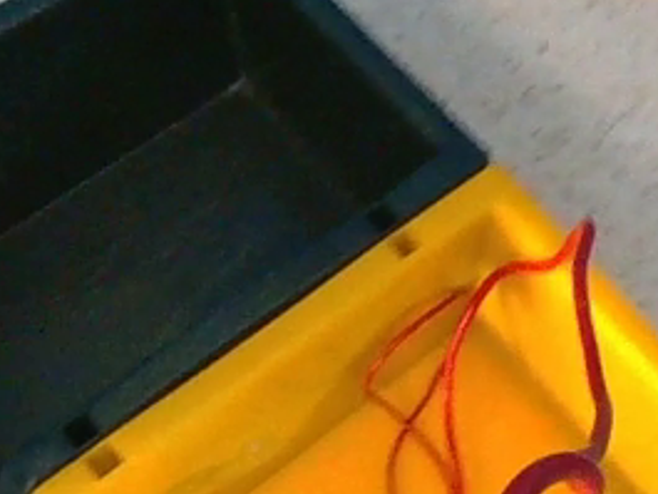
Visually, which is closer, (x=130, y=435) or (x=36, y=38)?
(x=130, y=435)

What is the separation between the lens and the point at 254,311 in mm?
236

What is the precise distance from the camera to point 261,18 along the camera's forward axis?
314 mm

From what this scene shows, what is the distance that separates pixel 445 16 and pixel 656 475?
0.639ft

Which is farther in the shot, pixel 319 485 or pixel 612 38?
pixel 612 38

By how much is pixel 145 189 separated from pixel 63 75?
5.2cm

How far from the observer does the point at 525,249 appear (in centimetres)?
25.3

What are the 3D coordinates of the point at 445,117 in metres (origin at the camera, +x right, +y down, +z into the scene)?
(0.032, -0.034, 0.264)

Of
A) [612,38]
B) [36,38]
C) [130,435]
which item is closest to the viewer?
[130,435]

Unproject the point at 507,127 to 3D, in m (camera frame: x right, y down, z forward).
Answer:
(0.065, -0.043, 0.354)

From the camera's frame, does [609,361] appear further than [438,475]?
No

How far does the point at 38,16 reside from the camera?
283 mm

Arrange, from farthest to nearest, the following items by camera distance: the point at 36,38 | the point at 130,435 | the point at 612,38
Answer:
the point at 612,38, the point at 36,38, the point at 130,435

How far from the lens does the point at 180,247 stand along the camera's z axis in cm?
33.2

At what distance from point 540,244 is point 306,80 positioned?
0.101 metres

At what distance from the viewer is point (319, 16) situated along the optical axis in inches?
11.20

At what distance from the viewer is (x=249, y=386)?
0.757 feet

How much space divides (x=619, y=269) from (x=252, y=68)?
0.143 metres

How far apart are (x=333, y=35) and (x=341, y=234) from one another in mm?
65

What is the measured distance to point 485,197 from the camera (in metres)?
0.251

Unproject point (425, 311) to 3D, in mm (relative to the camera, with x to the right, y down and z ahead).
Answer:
(28, 18, 274)

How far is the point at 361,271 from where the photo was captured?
9.56 inches

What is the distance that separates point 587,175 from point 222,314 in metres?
0.164
